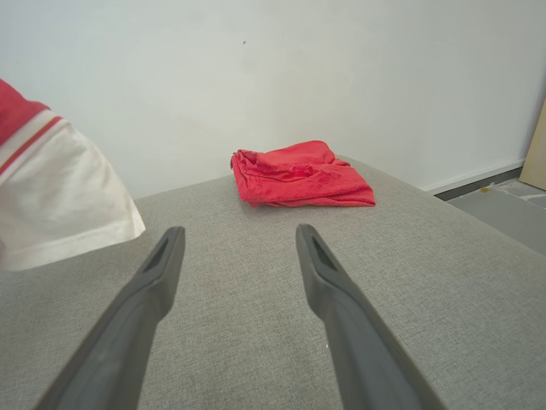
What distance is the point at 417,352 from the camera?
18.5cm

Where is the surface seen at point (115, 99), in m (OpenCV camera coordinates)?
(-0.307, -0.205, 0.526)

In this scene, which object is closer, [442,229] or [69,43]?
[442,229]

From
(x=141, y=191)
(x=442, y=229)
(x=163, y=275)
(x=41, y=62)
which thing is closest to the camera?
(x=163, y=275)

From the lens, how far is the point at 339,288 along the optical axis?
8.3cm

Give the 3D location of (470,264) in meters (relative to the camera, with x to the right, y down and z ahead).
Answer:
(0.177, 0.054, 0.255)

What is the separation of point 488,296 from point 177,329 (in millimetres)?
249

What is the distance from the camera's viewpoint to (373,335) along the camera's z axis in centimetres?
6.9

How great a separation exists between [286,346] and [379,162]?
2.267 ft

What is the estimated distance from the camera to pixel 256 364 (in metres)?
0.184

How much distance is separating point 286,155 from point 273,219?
0.434ft

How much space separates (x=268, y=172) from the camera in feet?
1.131

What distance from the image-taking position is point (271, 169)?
340 millimetres

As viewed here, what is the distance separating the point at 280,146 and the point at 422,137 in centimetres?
41.5

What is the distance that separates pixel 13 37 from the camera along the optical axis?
0.438m

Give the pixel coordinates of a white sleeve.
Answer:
(51, 205)

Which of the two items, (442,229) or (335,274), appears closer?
(335,274)

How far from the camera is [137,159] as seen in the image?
1.898ft
